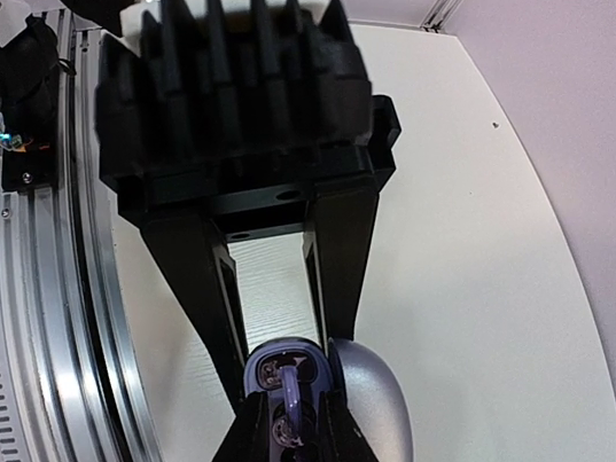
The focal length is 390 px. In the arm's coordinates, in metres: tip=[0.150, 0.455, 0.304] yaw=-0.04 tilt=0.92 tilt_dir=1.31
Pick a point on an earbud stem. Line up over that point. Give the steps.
Earbud stem: pixel (294, 391)
Where the gripper would land: (285, 406)
Offset right in the image ≈ 0.002 m
Offset up in the image ≈ 0.004 m
Image right, in the arm's axes = (cos(yaw), sin(yaw)) = (cos(-0.04), sin(-0.04)) = (0.999, -0.040)
Image up, in the arm's axes = (-sin(yaw), cos(yaw)) = (0.040, 0.999)
Move = offset right × image right + offset up × image up = 0.002 × (0.999, -0.040) + 0.004 × (0.040, 0.999) = (0.002, 0.004) m
New position = tip + move = (0.150, 0.455) + (0.002, 0.004) = (0.152, 0.459) m
Length of the move = √(0.002² + 0.004²) = 0.004 m
Lined up before moving (within 0.02 m)? 0.004 < 0.02, so yes
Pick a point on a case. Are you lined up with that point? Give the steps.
Case: pixel (264, 366)
Where the gripper would land: (285, 406)
Offset right in the image ≈ -0.004 m
Offset up in the image ≈ 0.012 m
Image right, in the arm's axes = (cos(yaw), sin(yaw)) = (cos(-0.04), sin(-0.04)) = (0.999, -0.040)
Image up, in the arm's axes = (-sin(yaw), cos(yaw)) = (0.040, 0.999)
Move = offset right × image right + offset up × image up = -0.004 × (0.999, -0.040) + 0.012 × (0.040, 0.999) = (-0.004, 0.012) m
New position = tip + move = (0.150, 0.455) + (-0.004, 0.012) = (0.146, 0.467) m
Length of the move = √((-0.004)² + 0.012²) = 0.013 m
Lined up (within 0.02 m)? 0.013 < 0.02, so yes
